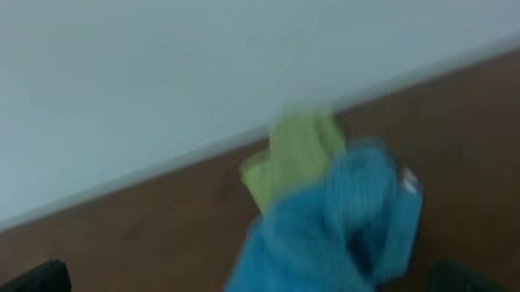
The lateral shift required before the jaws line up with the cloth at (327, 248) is 0.076 metres to the right.
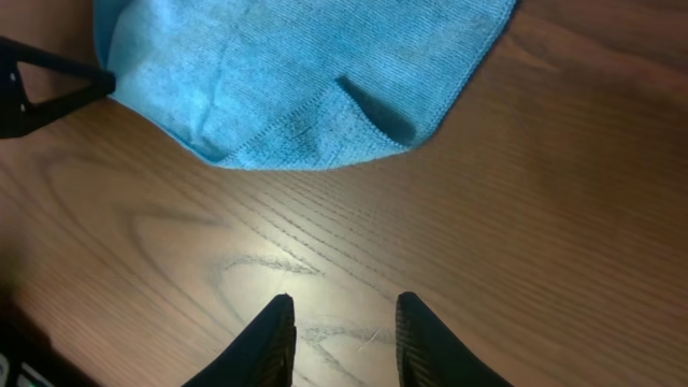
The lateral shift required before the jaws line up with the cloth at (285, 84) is 0.040 metres to the left.
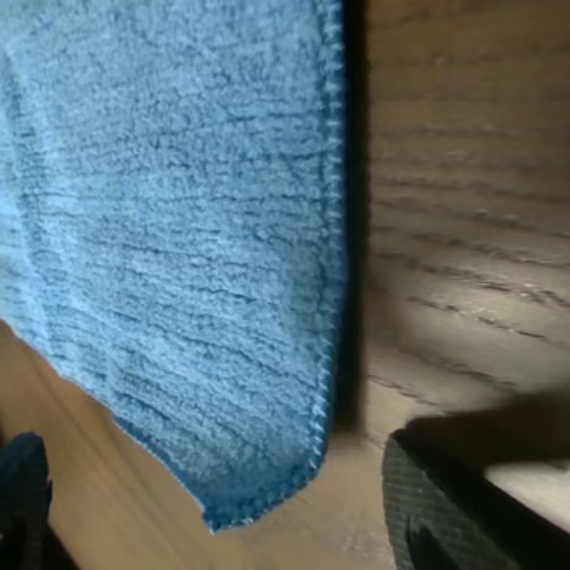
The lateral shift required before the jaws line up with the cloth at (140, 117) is 0.018 metres to the left.
